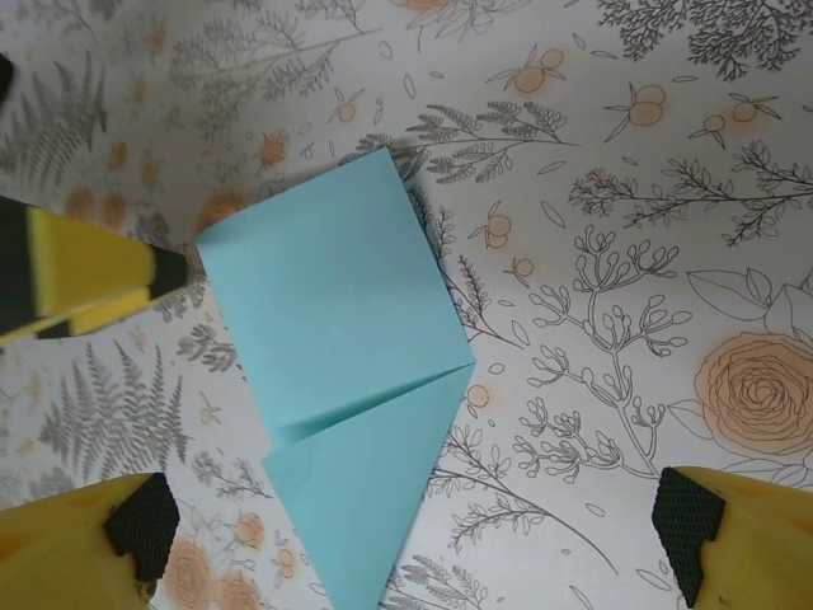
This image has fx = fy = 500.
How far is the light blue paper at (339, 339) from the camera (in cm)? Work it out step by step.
Physical size ≈ 15.5 cm
Edge pixels: (280, 195), (413, 517)
Size in the image = √((413 − 280)² + (517 − 195)²) = 348 px
Depth = focal length × physical size / size in the image = 500 × 15.5 / 348 = 22.3 cm
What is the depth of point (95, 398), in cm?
32.4
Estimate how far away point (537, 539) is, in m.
0.187
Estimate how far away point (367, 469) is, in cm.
21.7
